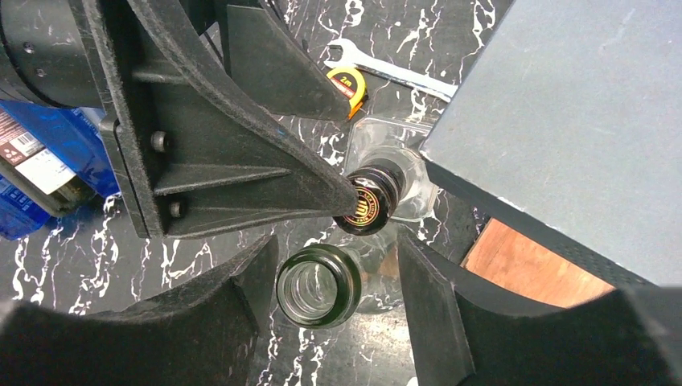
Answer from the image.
depth reading for the surface at <321, 43>:
46.5 cm
the wine bottle @ <318, 285> camera depth:
12.9 cm
more distant: the surface at <240, 78> or the surface at <349, 215>:
the surface at <240, 78>
camera depth of the surface at <635, 270>:
9.7 cm
the surface at <284, 121> distance from lens:
46.4 cm
sensor-to-surface at <390, 349> distance:
40.0 cm
